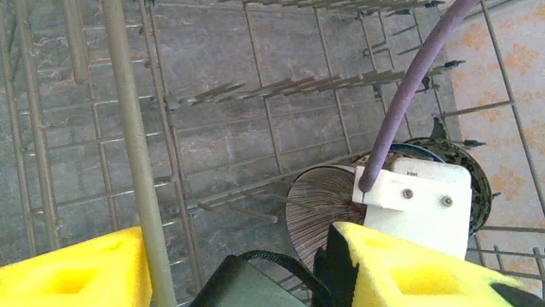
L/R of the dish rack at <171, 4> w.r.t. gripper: Left.
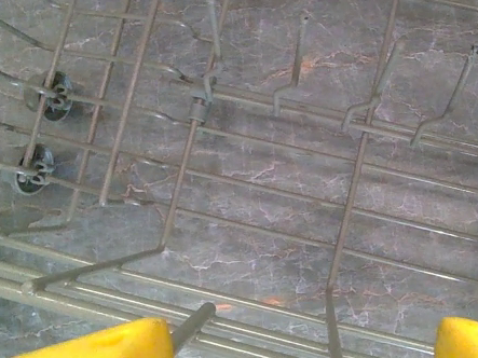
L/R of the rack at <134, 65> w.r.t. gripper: Left.
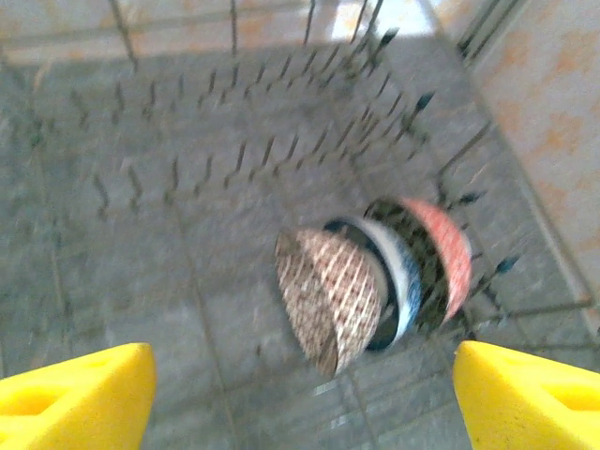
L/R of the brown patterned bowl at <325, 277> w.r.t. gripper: Right.
